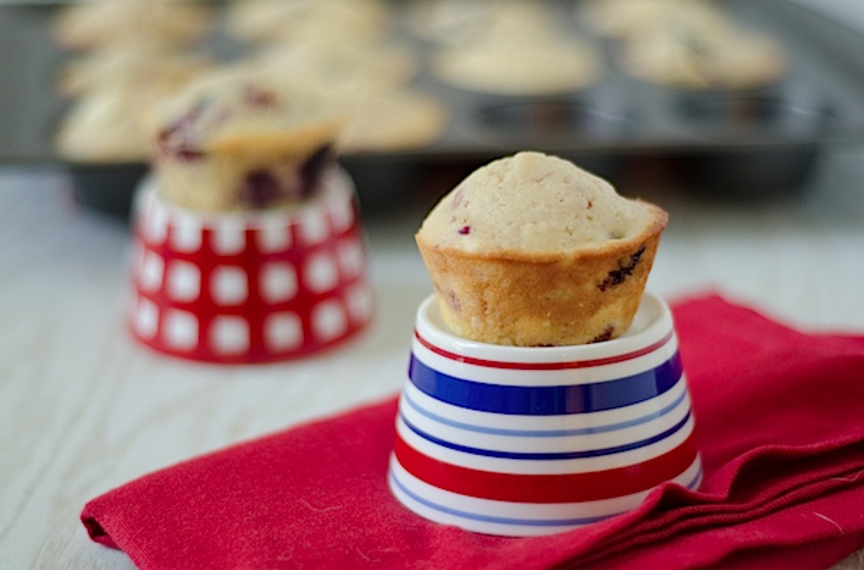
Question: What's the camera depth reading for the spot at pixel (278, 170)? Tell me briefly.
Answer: Roughly 68.1 centimeters from the viewpoint.

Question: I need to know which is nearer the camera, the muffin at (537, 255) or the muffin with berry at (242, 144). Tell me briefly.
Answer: The muffin is closer.

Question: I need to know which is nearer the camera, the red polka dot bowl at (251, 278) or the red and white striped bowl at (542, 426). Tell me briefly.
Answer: It's the red and white striped bowl.

